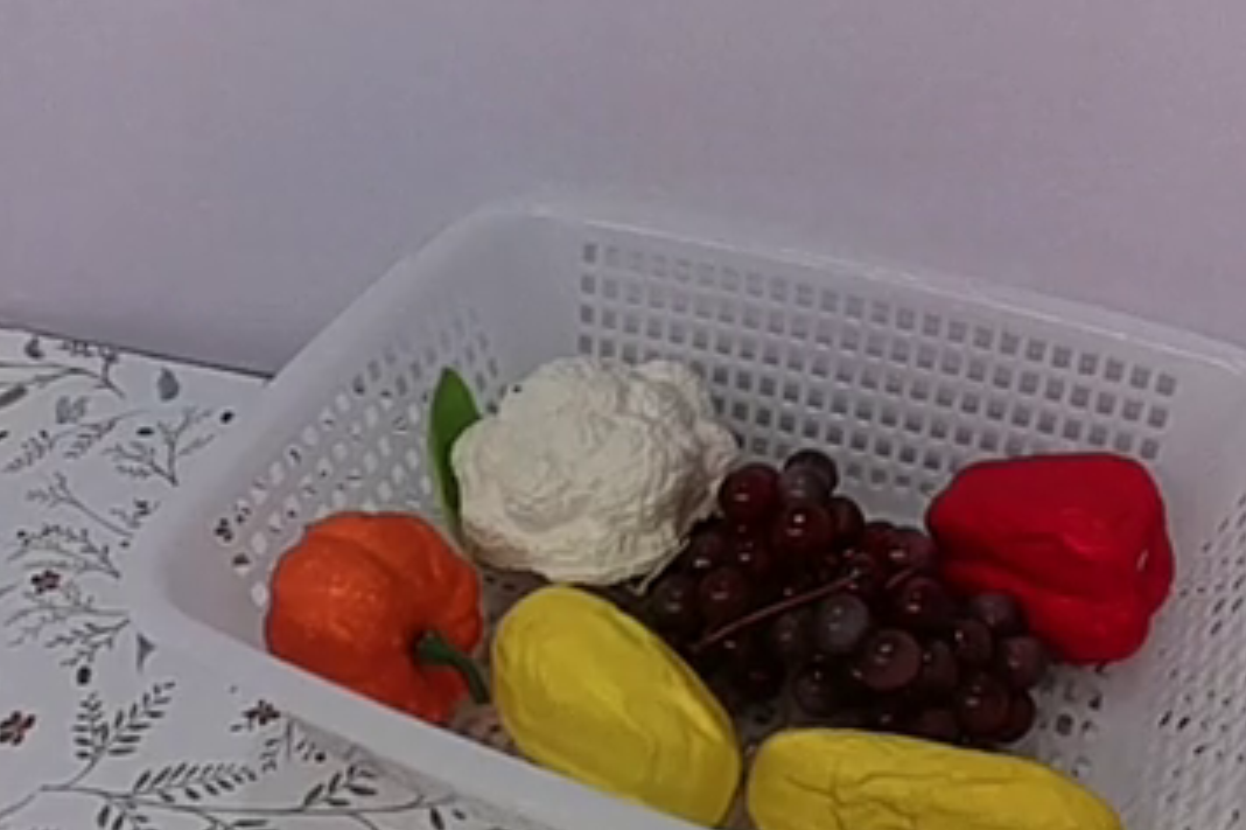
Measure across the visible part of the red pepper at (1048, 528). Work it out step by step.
Actual span ≈ 7.4 cm
Edge pixels: (1044, 455), (1057, 661)
Apparent span = √((1057 − 1044)² + (661 − 455)²) = 206 px
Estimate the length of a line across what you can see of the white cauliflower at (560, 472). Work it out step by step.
Actual span ≈ 10.1 cm
Edge pixels: (453, 472), (729, 472)
Apparent span = 729 − 453 = 276 px
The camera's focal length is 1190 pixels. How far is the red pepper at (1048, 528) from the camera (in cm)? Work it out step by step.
Distance from the camera = focal length × actual span ÷ apparent span = 1190 × 7.4 ÷ 206 = 42.7 cm
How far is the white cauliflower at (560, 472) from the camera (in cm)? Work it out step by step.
Distance from the camera = focal length × actual span ÷ apparent span = 1190 × 10.1 ÷ 276 = 43.5 cm
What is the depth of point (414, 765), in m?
0.286
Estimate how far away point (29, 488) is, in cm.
51.7
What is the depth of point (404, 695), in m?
0.369
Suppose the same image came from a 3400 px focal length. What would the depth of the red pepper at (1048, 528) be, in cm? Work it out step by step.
Distance from the camera = focal length × actual span ÷ apparent span = 3400 × 7.4 ÷ 206 = 122.1 cm
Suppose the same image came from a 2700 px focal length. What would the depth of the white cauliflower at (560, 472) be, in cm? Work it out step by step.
Distance from the camera = focal length × actual span ÷ apparent span = 2700 × 10.1 ÷ 276 = 98.8 cm
